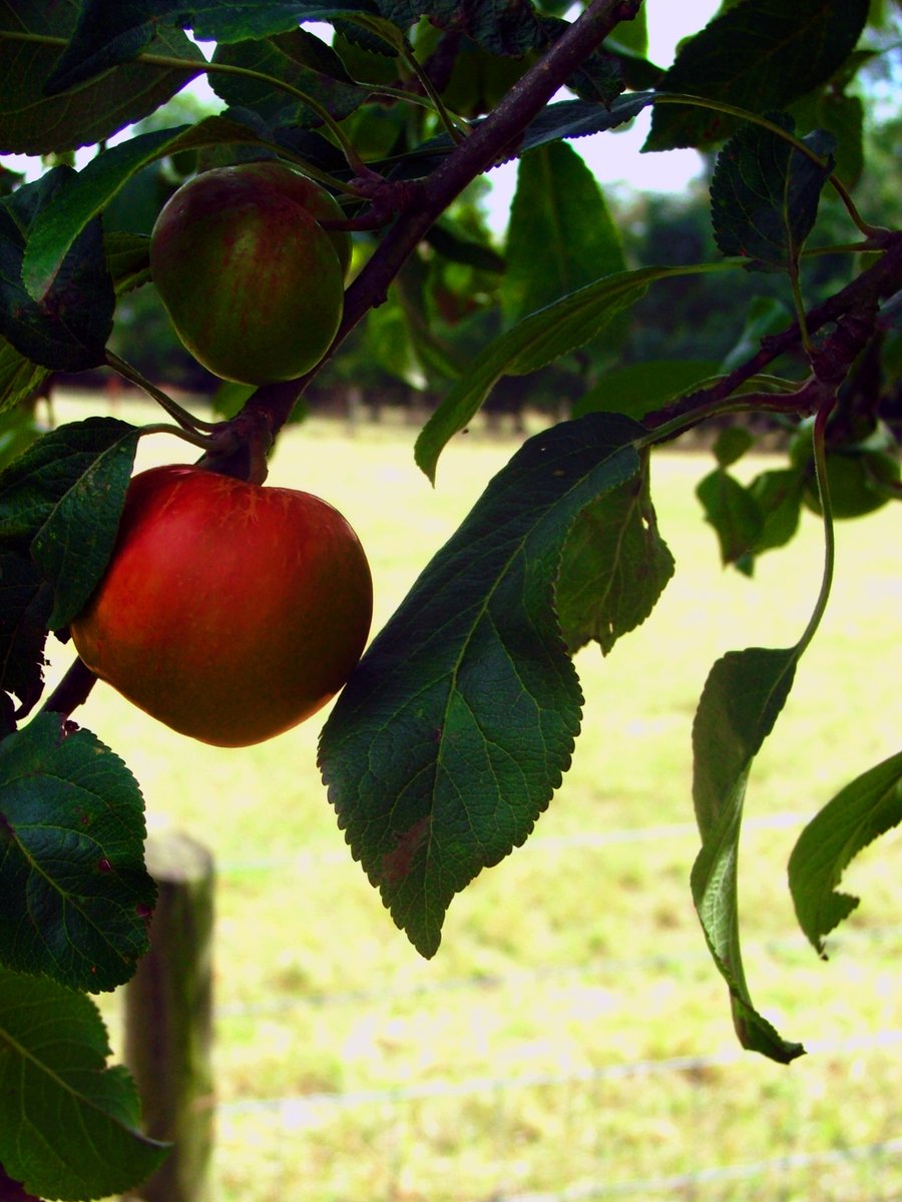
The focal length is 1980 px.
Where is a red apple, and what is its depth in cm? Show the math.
Pixel: (228, 606)
Edges: (90, 601), (369, 611)
Size in pixels = √((369 − 90)² + (611 − 601)²) = 279 px
Physical size ≈ 6.3 cm
Distance from the camera = focal length × physical size / size in pixels = 1980 × 6.3 / 279 = 44.7 cm
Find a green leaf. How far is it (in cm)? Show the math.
Pixel: (473, 684)
Edges: (386, 906), (593, 415)
Size in pixels = √((593 − 386)² + (906 − 415)²) = 533 px
Physical size ≈ 12.3 cm
Distance from the camera = focal length × physical size / size in pixels = 1980 × 12.3 / 533 = 45.7 cm
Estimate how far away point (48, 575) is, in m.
0.442
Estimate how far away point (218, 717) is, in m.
0.447
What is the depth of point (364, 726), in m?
0.452
